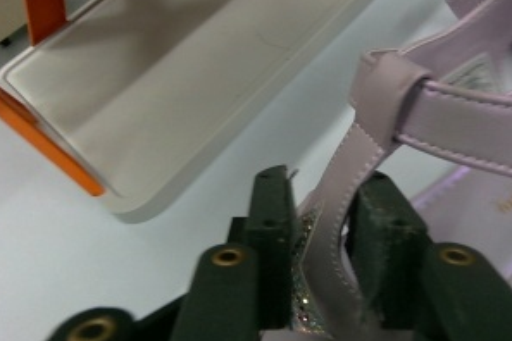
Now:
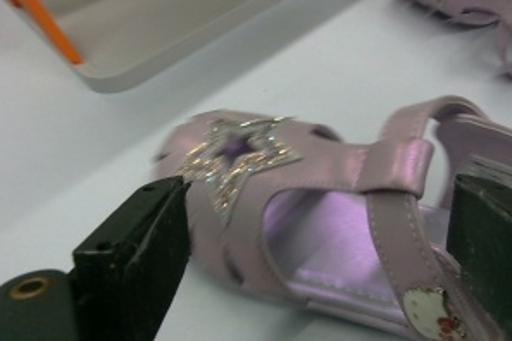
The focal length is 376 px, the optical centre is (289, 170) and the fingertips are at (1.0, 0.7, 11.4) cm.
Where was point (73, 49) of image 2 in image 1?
[90, 182]
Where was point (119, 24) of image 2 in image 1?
[137, 131]
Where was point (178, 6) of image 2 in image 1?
[197, 92]
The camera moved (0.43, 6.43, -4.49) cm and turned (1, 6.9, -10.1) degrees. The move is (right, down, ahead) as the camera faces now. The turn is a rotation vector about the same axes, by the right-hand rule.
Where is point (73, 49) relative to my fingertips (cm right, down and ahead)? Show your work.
Match in image 1: (90, 182)
Lens distortion: small
Without the rotation = (90, 182) rotated by (-1, -6.9, 10.1) degrees = (29, 148)
Shift in y = 148 - 49 = 99 px
Pixels from centre = 148 - 170 = -22 px
Depth = (focal length * move down - pixels from centre * move ahead) / shift = (376 * 6.43 - (-22) * (-4.49)) / 99 = (2417.68 - 98.78) / 99 = 2318.9 / 99 = 23.4 cm
Right of the camera ~ -13.6 cm
Down from the camera ~ -7.7 cm
From the fingertips = (right, down, depth) - fingertips = (-13.6, -7.7, 23.4) - (1.0, 0.7, 11.4) = (-14.6, -8.4, 12.0) cm
Between the fingers? no
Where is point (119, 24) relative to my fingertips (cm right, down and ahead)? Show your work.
Match in image 1: (137, 131)
Lens distortion: small
Without the rotation = (137, 131) rotated by (-1, -6.9, 10.1) degrees = (91, 104)
Shift in y = 104 - 24 = 80 px
Pixels from centre = 104 - 170 = -66 px
Depth = (focal length * move down - pixels from centre * move ahead) / shift = (376 * 6.43 - (-66) * (-4.49)) / 80 = (2417.68 - 296.34) / 80 = 2121.34 / 80 = 26.5 cm
Right of the camera ~ -12.1 cm
Down from the camera ~ -10.4 cm
From the fingertips = (right, down, depth) - fingertips = (-12.1, -10.4, 26.5) - (1.0, 0.7, 11.4) = (-13.1, -11.1, 15.1) cm
Between the fingers? no
